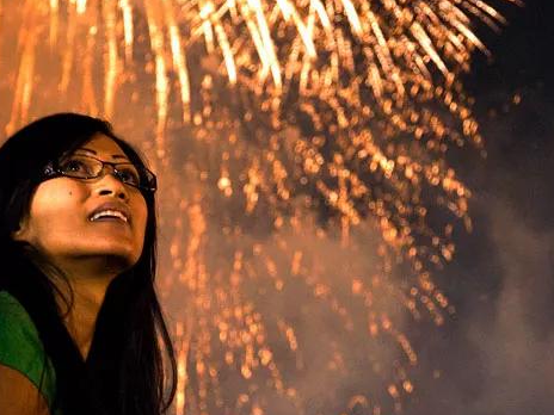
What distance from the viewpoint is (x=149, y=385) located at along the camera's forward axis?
9.61ft

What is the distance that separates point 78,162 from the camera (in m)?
2.70

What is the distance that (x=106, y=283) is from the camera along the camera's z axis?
2.68m

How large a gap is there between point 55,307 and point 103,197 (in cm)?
30

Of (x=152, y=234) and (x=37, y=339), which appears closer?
(x=37, y=339)

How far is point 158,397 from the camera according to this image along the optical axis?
9.66ft

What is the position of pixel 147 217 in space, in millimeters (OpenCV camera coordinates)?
(-342, 27, 2964)

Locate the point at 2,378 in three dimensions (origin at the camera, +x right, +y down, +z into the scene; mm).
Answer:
(-519, 325, 2118)

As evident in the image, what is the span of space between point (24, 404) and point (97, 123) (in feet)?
3.14

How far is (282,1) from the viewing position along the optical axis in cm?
1598

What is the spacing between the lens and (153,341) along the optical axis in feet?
9.89

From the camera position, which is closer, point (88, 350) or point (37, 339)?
point (37, 339)

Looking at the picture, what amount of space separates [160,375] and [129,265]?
1.56 ft

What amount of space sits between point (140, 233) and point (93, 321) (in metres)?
0.24

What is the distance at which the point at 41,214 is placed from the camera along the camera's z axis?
8.60ft

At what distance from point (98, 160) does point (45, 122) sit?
0.58ft

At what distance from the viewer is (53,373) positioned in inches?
89.4

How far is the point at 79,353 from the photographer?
7.96ft

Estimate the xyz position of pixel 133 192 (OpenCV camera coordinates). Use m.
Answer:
(-0.35, -0.04, 2.74)

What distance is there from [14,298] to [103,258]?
0.28m
